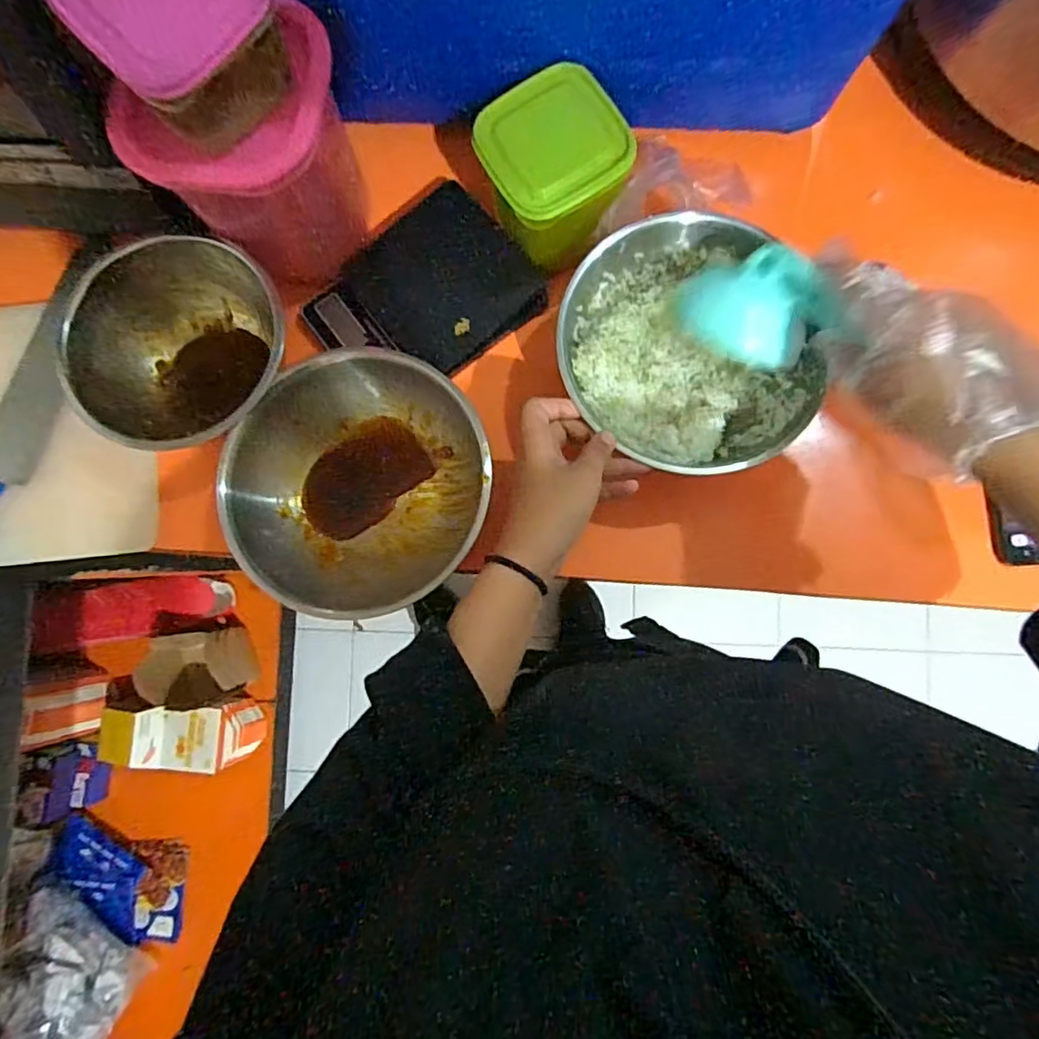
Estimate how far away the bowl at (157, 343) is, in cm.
49.6
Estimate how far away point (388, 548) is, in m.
0.433
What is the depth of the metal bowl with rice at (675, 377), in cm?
46.7
